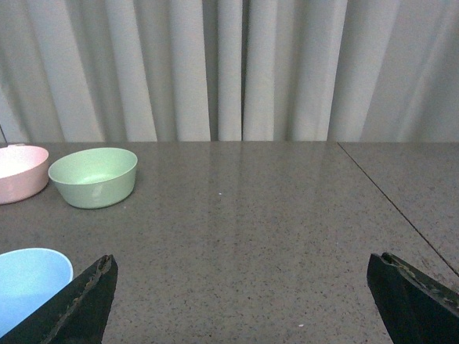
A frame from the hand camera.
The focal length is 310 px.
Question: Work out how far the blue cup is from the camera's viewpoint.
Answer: 22.5 cm

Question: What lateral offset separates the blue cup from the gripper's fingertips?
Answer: 15.6 cm left

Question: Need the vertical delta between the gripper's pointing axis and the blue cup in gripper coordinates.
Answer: 10.5 cm down

